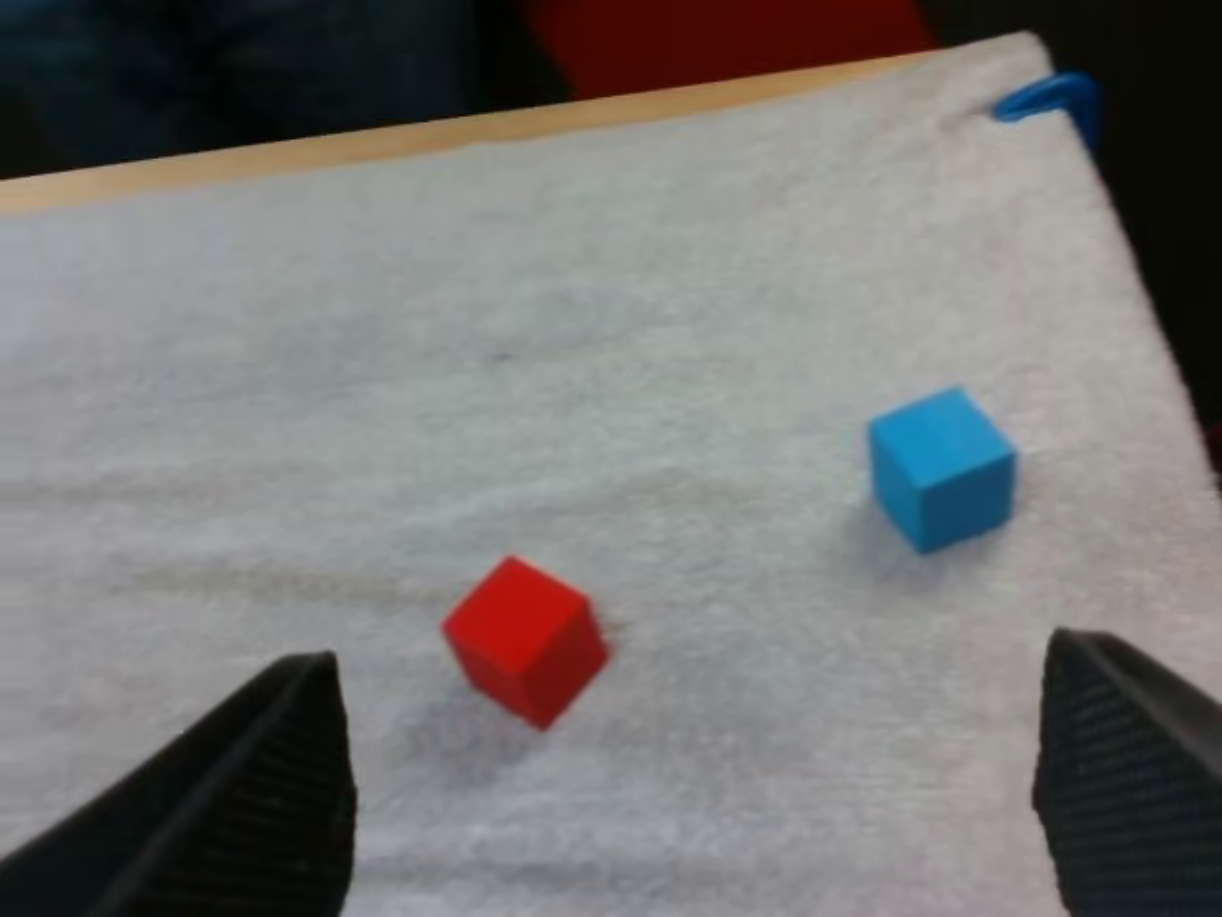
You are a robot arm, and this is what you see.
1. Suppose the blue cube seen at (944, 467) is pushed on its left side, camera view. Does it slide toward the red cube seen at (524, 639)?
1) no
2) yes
1
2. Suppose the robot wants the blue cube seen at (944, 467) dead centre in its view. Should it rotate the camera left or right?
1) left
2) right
2
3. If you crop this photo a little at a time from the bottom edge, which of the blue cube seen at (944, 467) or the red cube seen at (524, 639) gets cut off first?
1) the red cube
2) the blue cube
1
